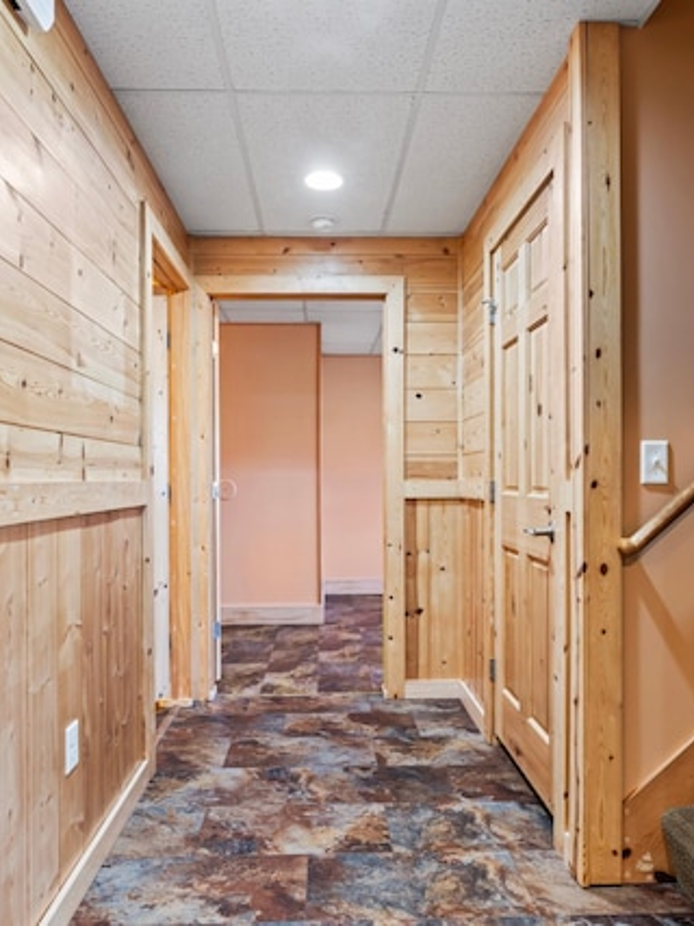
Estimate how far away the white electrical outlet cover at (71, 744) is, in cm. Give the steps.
Edges: (71, 720), (71, 774)
Physical size ≈ 13.8 cm
Size in pixels = 774 - 720 = 54 px
Focal length ≈ 670 px
Distance = focal length · physical size / size in pixels = 670 · 13.8 / 54 = 171.2 cm
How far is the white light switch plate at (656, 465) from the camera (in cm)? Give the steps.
Edges: (654, 439), (654, 485)
Physical size ≈ 12.4 cm
Size in pixels = 485 - 439 = 46 px
Distance = focal length · physical size / size in pixels = 670 · 12.4 / 46 = 180.6 cm
